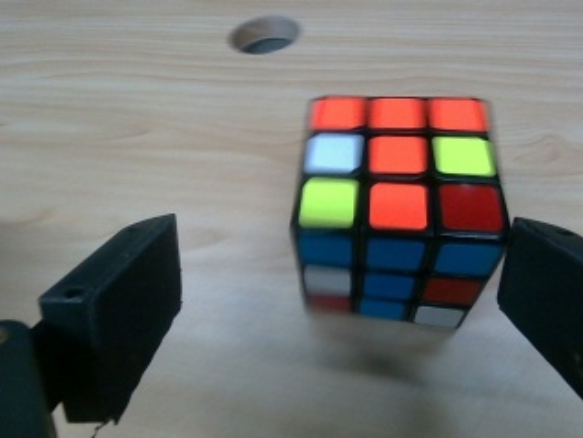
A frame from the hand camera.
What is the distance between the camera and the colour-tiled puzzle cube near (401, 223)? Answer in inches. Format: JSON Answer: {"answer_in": 4.1}
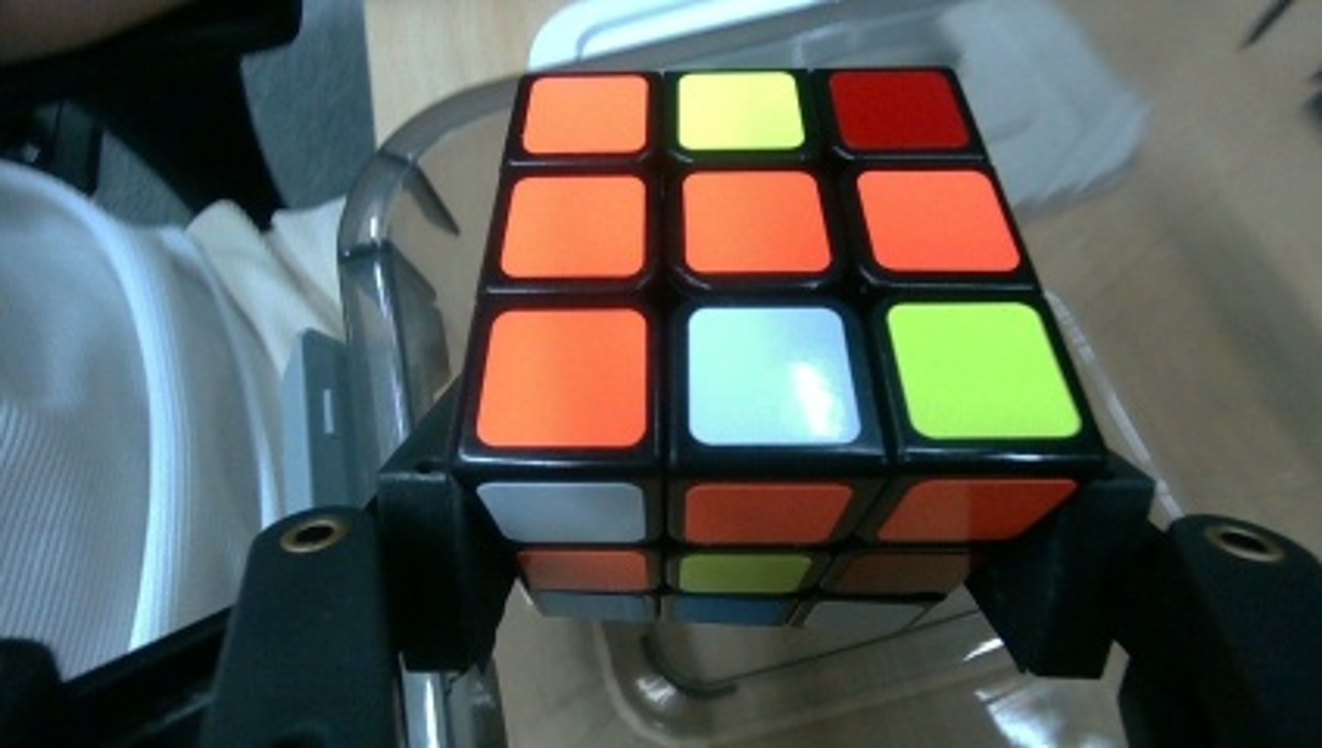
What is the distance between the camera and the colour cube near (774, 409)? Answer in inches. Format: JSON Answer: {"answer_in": 2.6}
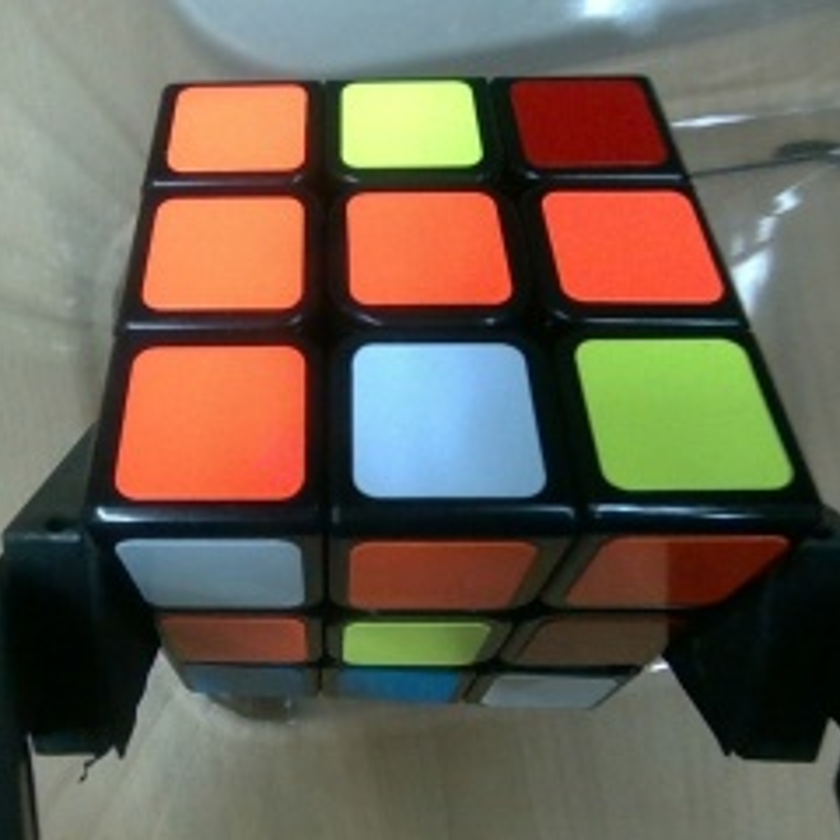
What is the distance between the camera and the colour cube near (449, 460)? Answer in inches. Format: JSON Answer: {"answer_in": 2.7}
